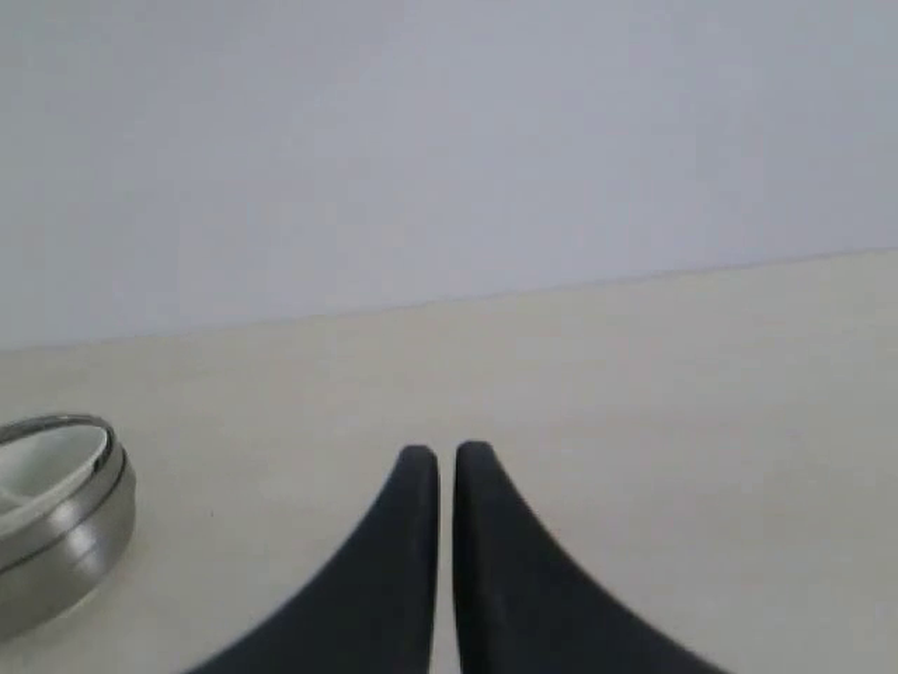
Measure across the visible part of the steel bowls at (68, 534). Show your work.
Real size ≈ 12.2 cm
Endpoints: (68, 414), (68, 608)
Size in the image = 608 - 414 = 194 px
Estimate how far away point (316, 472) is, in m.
0.485
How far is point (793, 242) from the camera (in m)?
0.659
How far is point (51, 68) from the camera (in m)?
0.647
